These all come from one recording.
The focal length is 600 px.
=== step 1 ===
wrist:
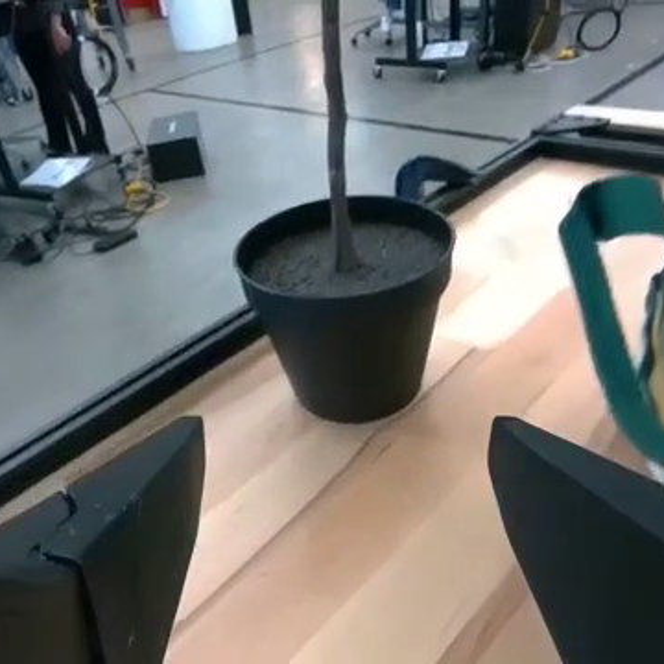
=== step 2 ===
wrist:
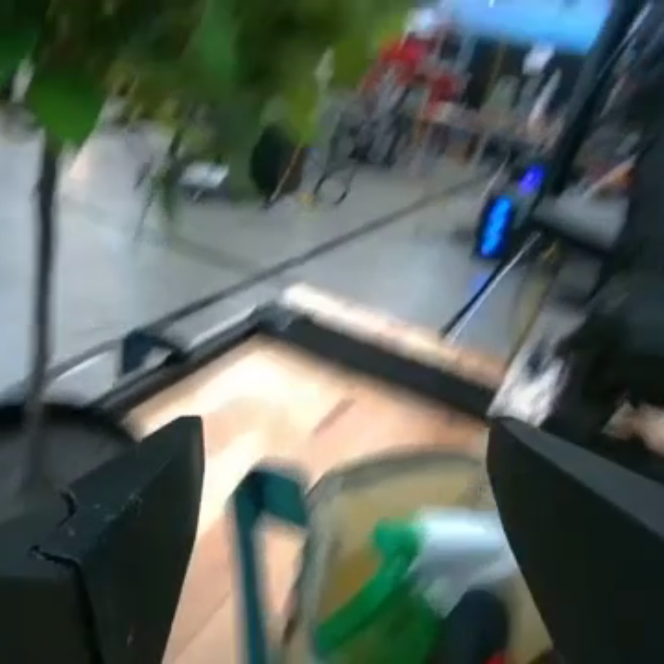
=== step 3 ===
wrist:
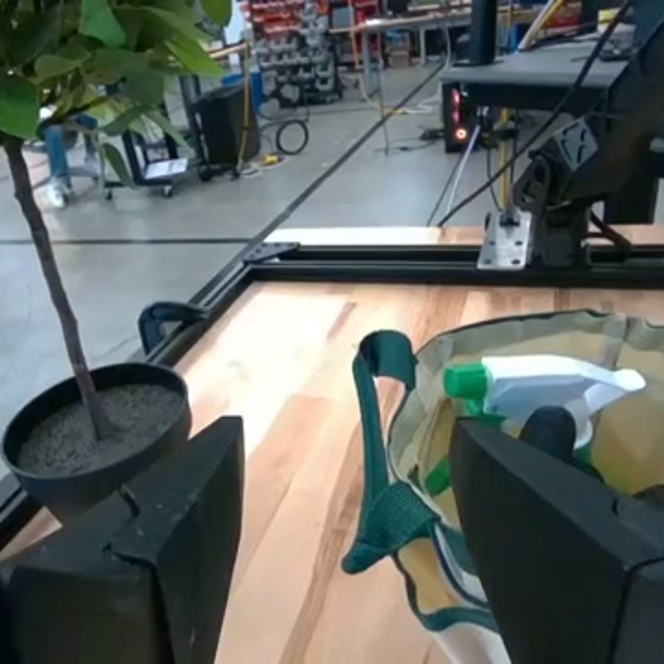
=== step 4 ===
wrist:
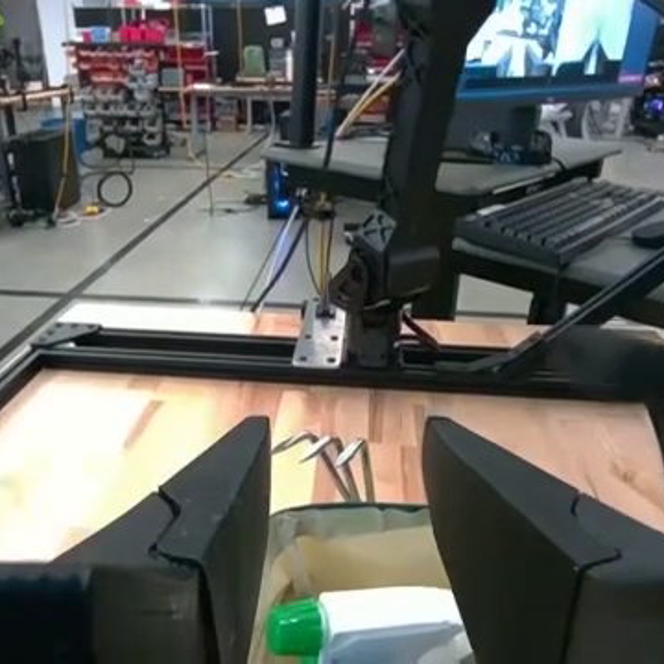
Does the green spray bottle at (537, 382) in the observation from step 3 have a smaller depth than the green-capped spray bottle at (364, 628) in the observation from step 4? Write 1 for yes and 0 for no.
0
